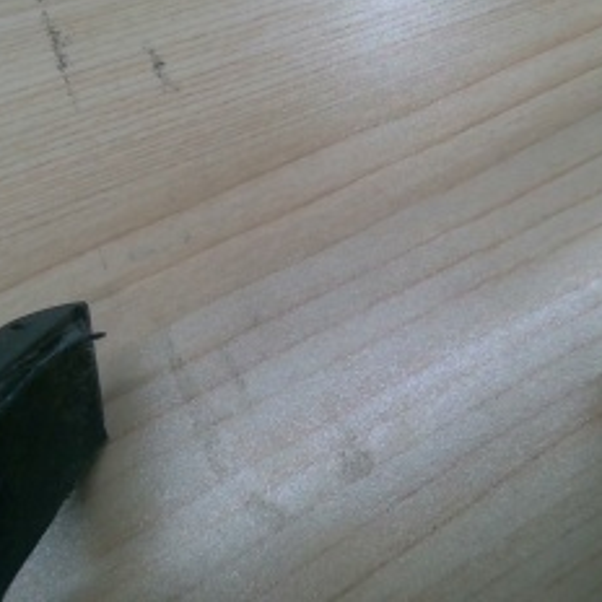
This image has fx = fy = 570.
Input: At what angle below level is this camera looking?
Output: Approximately 65 degrees
